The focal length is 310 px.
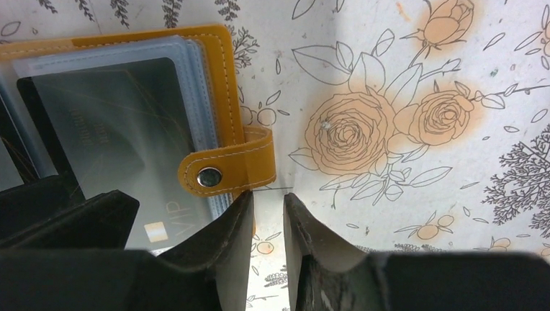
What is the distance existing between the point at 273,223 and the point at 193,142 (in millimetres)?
64

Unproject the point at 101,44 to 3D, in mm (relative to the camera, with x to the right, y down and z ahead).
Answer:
(-64, -41, 114)

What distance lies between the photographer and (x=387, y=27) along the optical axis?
12.0 centimetres

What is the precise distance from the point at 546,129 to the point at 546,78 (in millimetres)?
25

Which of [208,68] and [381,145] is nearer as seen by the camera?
[208,68]

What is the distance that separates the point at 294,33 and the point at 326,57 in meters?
0.016

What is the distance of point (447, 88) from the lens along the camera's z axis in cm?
13.3

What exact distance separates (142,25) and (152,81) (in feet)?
0.074

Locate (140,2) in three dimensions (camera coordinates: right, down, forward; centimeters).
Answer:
(-4.9, -5.5, 11.2)

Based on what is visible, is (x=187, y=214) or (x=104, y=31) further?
(x=187, y=214)

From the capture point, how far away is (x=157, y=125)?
0.119 m

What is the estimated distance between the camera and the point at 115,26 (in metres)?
0.115

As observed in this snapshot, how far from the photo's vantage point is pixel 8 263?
0.106 ft

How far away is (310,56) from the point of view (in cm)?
12.4

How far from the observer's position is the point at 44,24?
114mm

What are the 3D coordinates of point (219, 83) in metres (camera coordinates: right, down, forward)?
(-0.022, -0.028, 0.122)

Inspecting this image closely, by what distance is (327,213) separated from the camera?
161mm

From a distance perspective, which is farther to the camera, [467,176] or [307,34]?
[467,176]

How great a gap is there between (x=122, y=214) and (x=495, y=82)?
15.9cm

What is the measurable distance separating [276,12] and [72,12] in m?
0.075

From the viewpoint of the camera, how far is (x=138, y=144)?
0.122 meters
